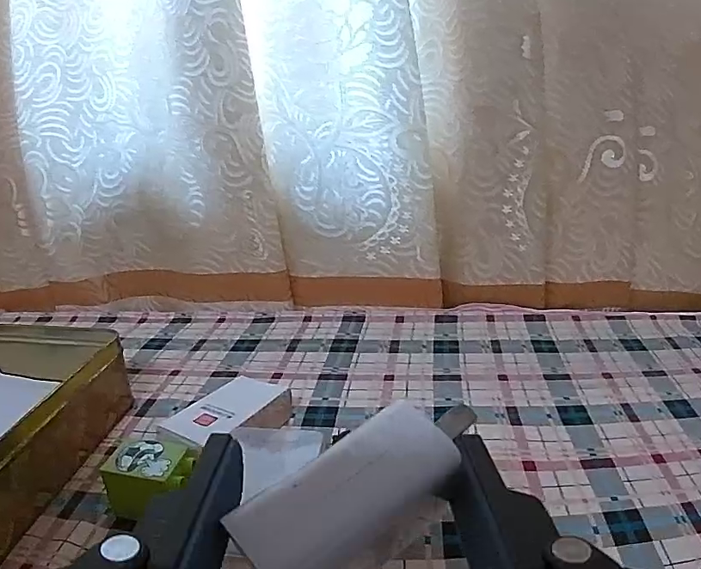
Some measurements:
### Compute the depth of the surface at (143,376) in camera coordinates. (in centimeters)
39

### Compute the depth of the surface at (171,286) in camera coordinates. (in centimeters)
54

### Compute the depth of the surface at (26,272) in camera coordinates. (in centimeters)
53

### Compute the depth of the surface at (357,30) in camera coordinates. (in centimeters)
42

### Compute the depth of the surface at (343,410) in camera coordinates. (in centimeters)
34

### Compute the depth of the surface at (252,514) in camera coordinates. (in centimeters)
9

